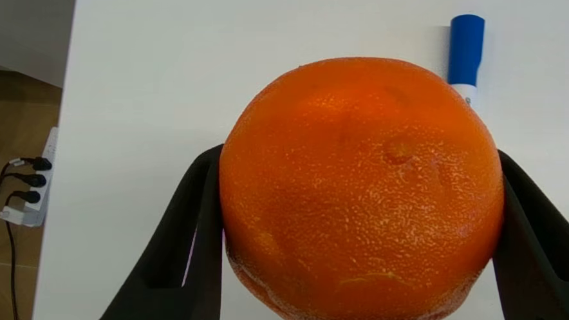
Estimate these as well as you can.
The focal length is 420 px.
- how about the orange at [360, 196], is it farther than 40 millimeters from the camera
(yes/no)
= Yes
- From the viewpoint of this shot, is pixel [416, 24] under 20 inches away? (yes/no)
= Yes
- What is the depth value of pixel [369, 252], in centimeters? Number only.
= 7.8
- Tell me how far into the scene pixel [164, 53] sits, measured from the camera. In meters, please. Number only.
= 0.268
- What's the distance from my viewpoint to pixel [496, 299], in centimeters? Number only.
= 21.4
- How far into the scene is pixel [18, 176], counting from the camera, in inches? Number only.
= 40.3
